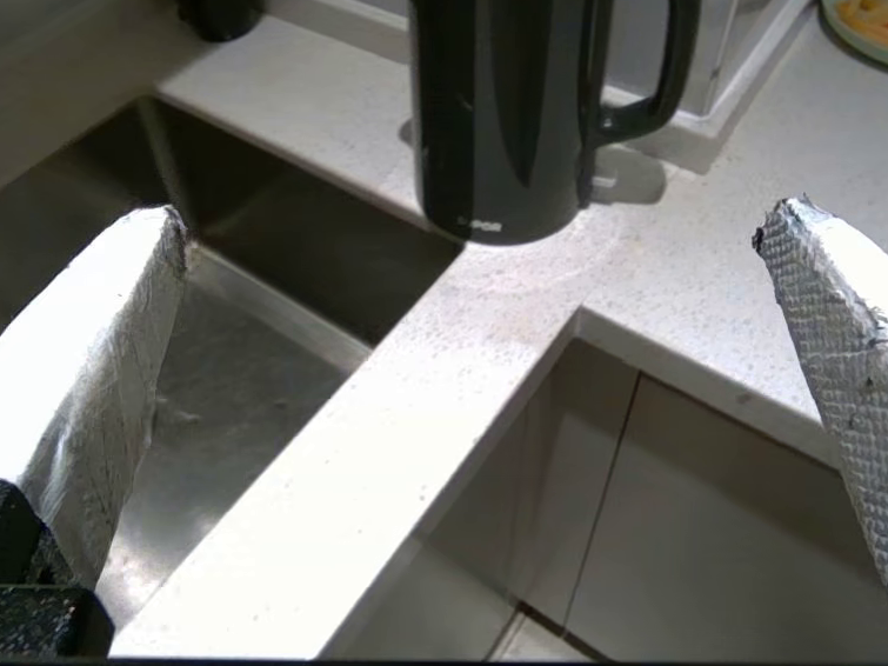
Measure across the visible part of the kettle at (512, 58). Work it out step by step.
Real size ≈ 18.6 cm
Opposite edges: (411, 70), (695, 38)
Size in pixels = √((695 - 411)² + (70 - 38)²) = 286 px
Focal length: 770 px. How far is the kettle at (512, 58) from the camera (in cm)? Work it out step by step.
Depth = focal length × real size / size in pixels = 770 × 18.6 / 286 = 50.1 cm
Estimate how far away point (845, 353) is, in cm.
9.9
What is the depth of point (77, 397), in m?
0.084
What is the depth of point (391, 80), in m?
0.742
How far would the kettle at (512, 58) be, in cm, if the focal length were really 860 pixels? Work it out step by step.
Depth = focal length × real size / size in pixels = 860 × 18.6 / 286 = 55.9 cm
